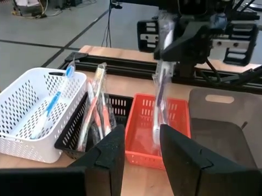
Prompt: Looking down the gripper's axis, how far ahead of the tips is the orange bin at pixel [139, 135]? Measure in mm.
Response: 227 millimetres in the pointing direction.

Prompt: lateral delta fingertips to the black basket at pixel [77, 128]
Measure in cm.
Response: Estimate: 10.6 centimetres left.

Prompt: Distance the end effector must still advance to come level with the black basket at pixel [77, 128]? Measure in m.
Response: About 0.216 metres along the axis.

